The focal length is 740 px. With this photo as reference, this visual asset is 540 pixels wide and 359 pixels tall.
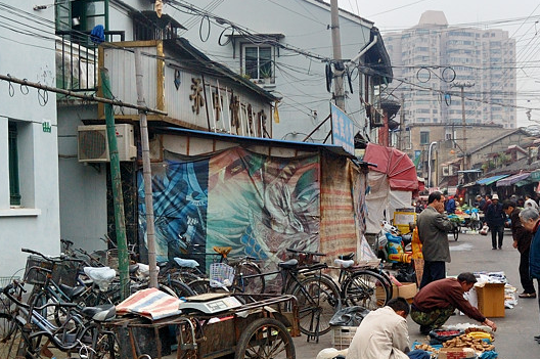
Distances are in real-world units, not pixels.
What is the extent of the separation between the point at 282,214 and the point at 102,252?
3.61 m

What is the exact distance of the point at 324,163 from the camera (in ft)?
50.9

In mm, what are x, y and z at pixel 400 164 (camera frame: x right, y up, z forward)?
(4032, 473, 22695)

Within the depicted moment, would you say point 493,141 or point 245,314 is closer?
point 245,314

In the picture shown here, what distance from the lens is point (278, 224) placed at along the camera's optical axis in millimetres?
14565

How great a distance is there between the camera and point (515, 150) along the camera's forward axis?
6763cm

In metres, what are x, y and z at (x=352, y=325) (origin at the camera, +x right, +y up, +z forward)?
(1.07, -1.90, 9.44)

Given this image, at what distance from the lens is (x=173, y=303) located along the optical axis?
6777mm

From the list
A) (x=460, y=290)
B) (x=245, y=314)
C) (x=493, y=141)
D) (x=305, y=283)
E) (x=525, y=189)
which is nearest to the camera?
(x=245, y=314)

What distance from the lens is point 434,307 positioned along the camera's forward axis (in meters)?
9.62

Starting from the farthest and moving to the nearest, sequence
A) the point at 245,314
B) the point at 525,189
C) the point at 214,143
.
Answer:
the point at 525,189 → the point at 214,143 → the point at 245,314

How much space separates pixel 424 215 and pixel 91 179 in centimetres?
640

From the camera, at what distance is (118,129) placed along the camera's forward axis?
13.1 metres

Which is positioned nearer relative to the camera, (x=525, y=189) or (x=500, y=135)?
(x=525, y=189)

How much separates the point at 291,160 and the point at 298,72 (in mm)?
16612

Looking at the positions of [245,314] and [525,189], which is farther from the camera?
[525,189]

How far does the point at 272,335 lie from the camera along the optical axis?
747 cm

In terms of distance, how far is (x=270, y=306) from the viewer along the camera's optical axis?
306 inches

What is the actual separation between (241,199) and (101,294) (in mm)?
4045

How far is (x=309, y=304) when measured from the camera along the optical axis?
11.3 m

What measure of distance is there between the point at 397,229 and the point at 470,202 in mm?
47442

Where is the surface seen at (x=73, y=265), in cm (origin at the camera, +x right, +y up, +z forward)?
(-286, -127, 1107)

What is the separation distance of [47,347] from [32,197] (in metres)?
4.33
